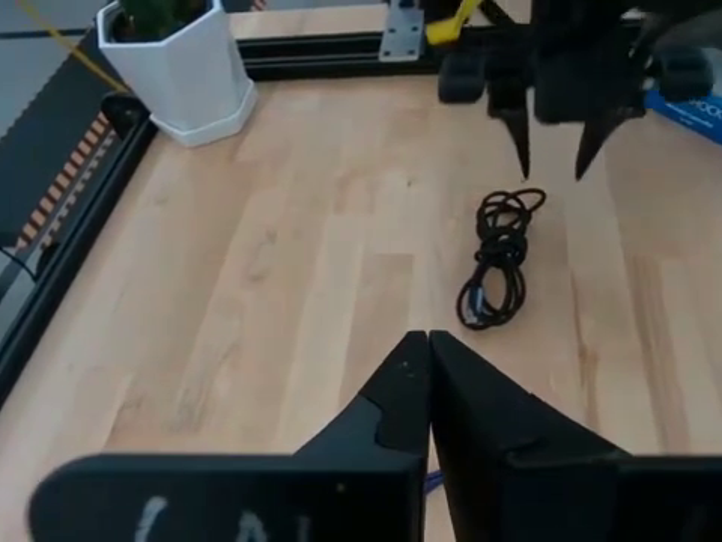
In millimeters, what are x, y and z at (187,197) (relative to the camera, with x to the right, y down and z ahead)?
(-194, -81, 553)

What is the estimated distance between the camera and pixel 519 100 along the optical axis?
351 mm

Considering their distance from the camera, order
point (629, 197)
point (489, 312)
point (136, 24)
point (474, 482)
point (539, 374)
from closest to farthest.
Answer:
point (474, 482), point (539, 374), point (489, 312), point (629, 197), point (136, 24)

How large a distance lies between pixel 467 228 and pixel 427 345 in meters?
0.383

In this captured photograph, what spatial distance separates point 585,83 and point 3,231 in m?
2.132

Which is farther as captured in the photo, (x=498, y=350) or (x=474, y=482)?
(x=498, y=350)

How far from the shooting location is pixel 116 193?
569mm

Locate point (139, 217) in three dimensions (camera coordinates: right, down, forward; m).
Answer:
(-0.245, -0.059, 0.547)

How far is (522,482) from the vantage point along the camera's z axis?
0.052 meters

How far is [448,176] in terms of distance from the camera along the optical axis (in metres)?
0.508

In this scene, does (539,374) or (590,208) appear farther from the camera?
(590,208)

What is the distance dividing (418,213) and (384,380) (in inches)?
16.38

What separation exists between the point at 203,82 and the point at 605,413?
0.506 metres

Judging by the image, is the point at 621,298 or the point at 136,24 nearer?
the point at 621,298

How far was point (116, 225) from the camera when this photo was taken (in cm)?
54.7

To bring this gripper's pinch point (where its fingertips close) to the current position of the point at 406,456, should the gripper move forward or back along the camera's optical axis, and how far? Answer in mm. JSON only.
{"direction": "back", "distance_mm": 53}

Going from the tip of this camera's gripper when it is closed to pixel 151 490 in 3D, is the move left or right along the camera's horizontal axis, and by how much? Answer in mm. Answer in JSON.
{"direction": "left", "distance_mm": 30}

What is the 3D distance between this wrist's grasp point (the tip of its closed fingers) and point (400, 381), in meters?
0.032

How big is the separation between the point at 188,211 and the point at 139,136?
0.148 m

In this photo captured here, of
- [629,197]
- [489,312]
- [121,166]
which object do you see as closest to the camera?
[489,312]

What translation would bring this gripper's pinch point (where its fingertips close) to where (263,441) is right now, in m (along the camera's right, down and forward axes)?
(-0.089, 0.111, 0.267)

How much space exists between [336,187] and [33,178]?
6.534 feet

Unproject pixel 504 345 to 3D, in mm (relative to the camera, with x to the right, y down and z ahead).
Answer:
(116, 60, 389)

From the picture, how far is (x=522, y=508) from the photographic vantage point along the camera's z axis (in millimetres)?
52

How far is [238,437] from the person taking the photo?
1.251 ft

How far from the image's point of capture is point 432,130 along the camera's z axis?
21.85 inches

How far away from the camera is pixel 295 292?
1.490 feet
